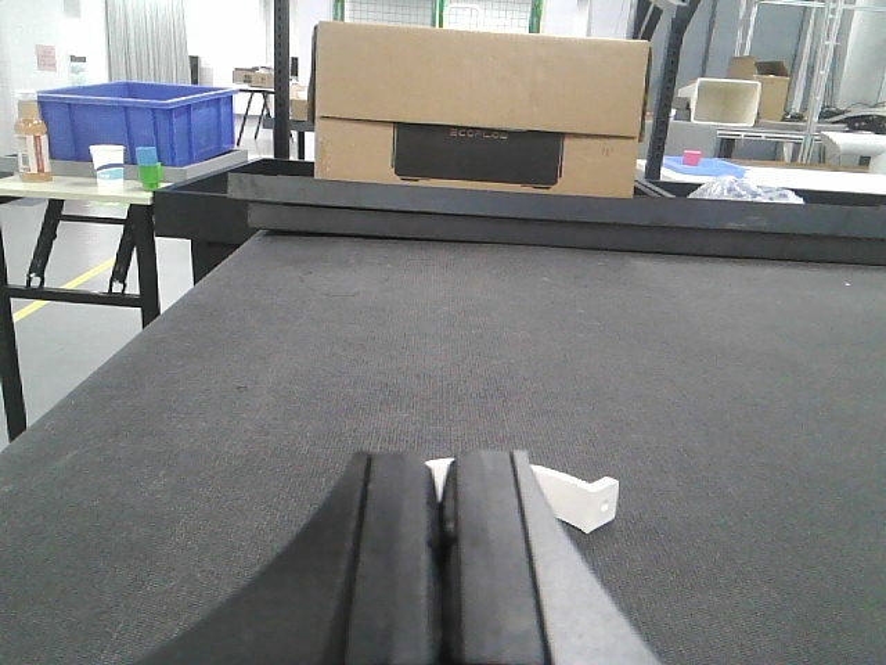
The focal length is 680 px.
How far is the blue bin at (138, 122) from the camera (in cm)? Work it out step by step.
Real size ≈ 42.6 cm
Endpoints: (43, 117), (232, 128)
Size in the image = √((232 - 43)² + (128 - 117)²) = 189 px
Depth = focal length · real size / size in the image = 680 · 42.6 / 189 = 153.3 cm
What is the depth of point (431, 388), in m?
0.527
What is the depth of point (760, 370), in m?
0.597
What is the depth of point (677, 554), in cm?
35.7
